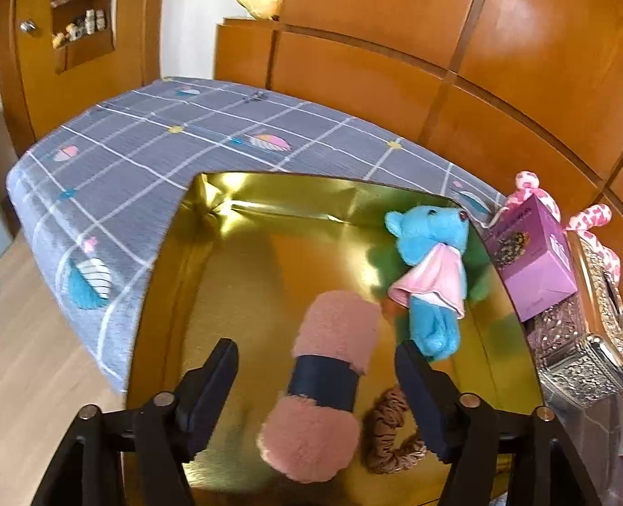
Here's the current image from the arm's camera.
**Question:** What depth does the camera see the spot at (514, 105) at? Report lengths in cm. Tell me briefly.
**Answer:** About 34.7 cm.

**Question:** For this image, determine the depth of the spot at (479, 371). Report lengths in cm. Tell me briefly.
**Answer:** Around 19.5 cm.

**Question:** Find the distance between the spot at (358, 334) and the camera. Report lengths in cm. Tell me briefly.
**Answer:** Maybe 16.5 cm.

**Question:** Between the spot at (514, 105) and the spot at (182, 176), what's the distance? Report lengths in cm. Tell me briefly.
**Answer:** My estimate is 54.1 cm.

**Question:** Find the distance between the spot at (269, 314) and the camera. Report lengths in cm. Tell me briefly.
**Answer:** Around 20.8 cm.

